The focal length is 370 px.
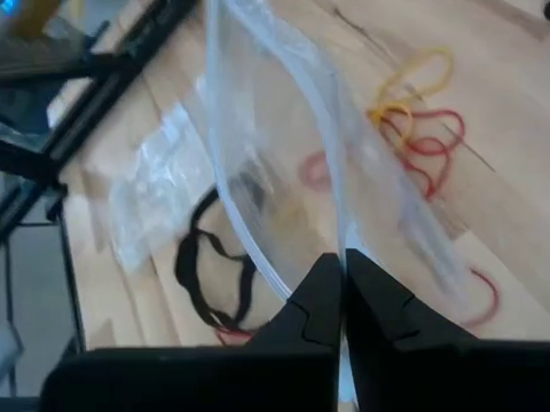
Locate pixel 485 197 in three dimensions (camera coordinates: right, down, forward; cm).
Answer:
(13.8, -0.6, 23.4)

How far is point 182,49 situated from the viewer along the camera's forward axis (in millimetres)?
507

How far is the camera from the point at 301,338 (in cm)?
5.9

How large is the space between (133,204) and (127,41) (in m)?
0.255

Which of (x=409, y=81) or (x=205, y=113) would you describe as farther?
(x=205, y=113)

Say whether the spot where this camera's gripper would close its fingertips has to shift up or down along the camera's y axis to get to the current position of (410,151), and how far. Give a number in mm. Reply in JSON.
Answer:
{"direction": "up", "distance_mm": 60}

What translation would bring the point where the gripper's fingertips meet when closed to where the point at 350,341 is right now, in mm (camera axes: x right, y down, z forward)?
(-1, 14, -21)

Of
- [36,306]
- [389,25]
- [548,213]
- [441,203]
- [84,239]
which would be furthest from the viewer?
[36,306]

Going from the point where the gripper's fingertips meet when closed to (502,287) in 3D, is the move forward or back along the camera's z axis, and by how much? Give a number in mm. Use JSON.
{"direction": "forward", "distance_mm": 107}

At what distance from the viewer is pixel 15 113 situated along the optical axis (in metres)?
1.801

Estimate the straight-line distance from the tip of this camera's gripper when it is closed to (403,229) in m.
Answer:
0.169

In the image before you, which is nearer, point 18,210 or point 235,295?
point 235,295

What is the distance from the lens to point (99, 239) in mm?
499

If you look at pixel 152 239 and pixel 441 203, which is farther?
pixel 152 239

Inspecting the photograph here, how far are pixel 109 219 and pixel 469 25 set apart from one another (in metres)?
0.453

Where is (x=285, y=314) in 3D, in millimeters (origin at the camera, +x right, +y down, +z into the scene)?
(2, 20, 67)

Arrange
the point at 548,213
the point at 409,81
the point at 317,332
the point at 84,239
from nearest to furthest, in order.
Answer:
the point at 317,332, the point at 548,213, the point at 409,81, the point at 84,239

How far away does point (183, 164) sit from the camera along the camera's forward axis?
1.410ft

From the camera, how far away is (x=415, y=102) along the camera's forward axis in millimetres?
283

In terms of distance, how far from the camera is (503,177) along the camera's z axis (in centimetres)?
23.0

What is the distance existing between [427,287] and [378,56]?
198 millimetres

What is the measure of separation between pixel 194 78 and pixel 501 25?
342mm

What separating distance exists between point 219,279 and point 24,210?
0.470 meters

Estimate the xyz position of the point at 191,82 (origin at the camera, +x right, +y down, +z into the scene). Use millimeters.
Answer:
(-102, -153, 471)

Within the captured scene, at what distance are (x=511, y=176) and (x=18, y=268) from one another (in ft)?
9.524

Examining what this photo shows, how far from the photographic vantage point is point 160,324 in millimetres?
386

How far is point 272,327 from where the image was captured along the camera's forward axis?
6.3 centimetres
